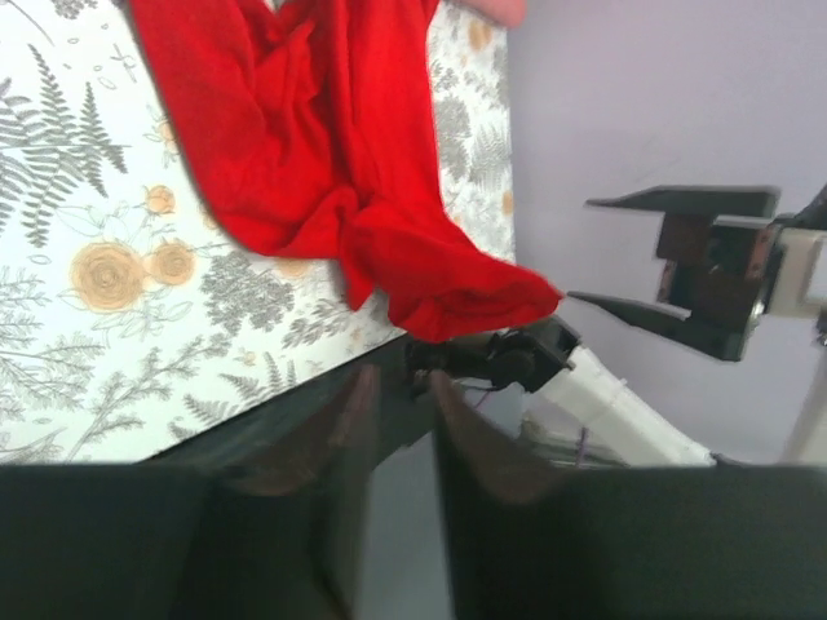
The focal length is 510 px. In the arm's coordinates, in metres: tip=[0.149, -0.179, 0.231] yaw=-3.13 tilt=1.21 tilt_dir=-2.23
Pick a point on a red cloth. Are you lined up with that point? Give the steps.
Red cloth: at (300, 103)
Where the gripper would land if it went straight down: (44, 335)
Gap right in the image ≈ 0.172 m
Gap up in the image ≈ 0.166 m
Image right, in the arm's axes = (cos(yaw), sin(yaw)) = (cos(-3.13), sin(-3.13)) = (-1.000, -0.012)
Image up, in the arm's axes = (-sin(yaw), cos(yaw)) = (0.012, -1.000)
Move = gap right × image right + gap up × image up = 0.172 × (-1.000, -0.012) + 0.166 × (0.012, -1.000) = (-0.170, -0.168) m
Target = tip + move = (0.149, -0.179) + (-0.170, -0.168) = (-0.021, -0.347) m
Length of the move = √((-0.170)² + (-0.168)²) = 0.239 m
Lined up (within 0.02 m)? 0.239 ≥ 0.02, so no
